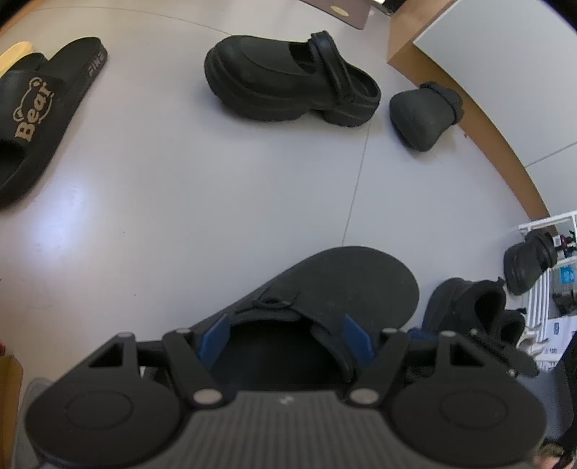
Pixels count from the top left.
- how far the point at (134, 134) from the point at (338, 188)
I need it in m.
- 0.259 meters.
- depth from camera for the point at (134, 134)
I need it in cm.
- 24.6 centimeters.
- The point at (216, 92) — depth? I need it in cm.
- 26.0 centimeters.
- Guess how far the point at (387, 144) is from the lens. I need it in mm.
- 390 millimeters.
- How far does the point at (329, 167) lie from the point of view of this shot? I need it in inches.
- 13.1 inches.
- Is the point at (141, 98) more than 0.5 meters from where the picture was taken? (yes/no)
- No.
